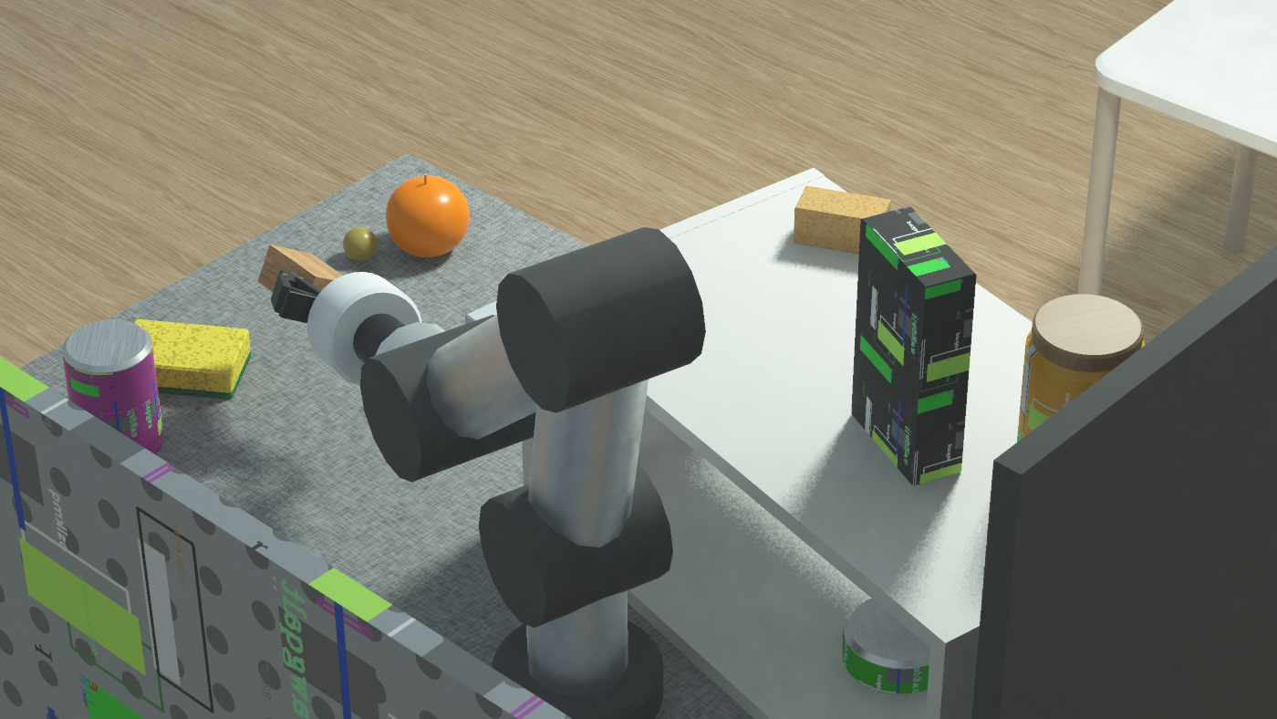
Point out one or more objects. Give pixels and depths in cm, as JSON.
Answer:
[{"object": "box", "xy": [834, 217], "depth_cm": 240.4}]

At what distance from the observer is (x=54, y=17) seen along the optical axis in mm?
4610

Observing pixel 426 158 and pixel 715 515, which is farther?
pixel 426 158

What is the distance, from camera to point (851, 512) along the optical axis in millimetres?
2155

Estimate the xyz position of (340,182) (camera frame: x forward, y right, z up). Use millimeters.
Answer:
(4235, -415, 246)

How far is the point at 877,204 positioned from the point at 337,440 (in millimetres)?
517

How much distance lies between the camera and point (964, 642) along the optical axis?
2.055 metres

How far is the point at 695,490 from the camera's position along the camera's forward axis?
8.231 feet

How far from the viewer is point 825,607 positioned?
7.841 feet

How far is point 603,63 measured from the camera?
4.496 m

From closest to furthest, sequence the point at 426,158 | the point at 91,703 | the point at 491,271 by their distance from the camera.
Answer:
the point at 91,703 → the point at 491,271 → the point at 426,158

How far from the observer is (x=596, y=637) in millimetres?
2248

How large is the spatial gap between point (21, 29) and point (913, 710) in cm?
266.6

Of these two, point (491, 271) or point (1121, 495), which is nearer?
point (1121, 495)

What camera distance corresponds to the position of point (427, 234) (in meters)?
2.768

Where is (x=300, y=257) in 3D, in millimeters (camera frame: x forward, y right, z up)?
(2575, -286, 86)

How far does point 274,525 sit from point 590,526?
16.51 inches

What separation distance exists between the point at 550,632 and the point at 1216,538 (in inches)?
20.37
